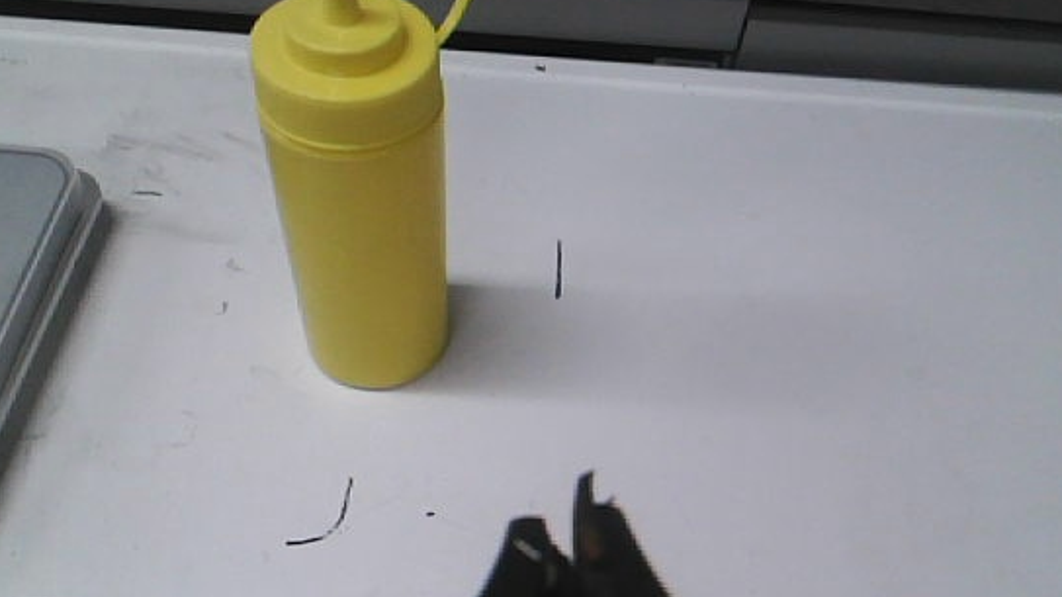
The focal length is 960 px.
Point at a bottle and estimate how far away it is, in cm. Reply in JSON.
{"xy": [347, 53], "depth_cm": 29.4}
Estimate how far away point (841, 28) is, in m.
0.565
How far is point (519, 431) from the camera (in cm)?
41.7
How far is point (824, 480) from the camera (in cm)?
41.3
